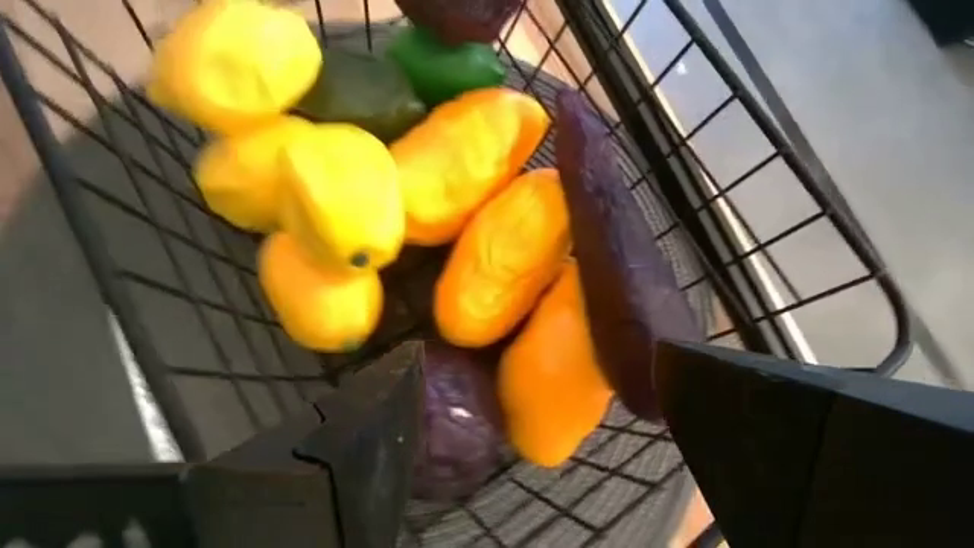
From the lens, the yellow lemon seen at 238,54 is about 19.9 cm away.
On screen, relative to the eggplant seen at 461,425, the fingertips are higher.
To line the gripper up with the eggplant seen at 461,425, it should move 2.5 cm left and 6.9 cm down.
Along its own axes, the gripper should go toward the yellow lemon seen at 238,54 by 11.7 cm left and 7.0 cm up.
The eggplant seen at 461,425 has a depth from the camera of 19.5 cm.
